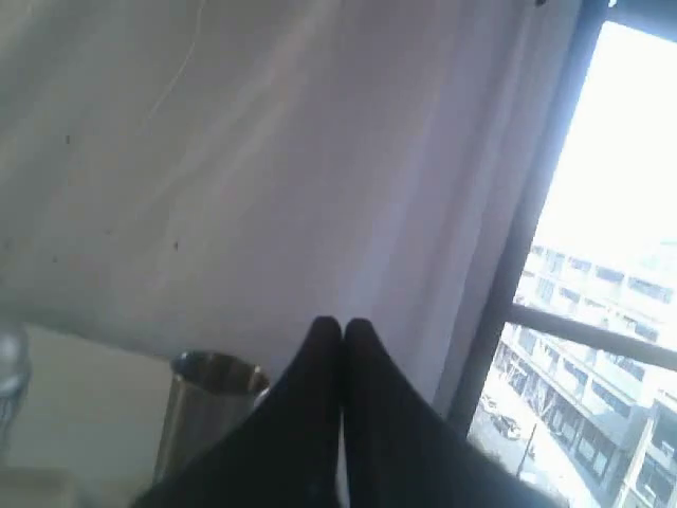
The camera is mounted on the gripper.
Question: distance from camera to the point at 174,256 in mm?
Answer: about 781 millimetres

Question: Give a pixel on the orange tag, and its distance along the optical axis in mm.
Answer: can't see any orange tag

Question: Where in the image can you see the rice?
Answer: not found

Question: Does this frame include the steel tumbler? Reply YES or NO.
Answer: YES

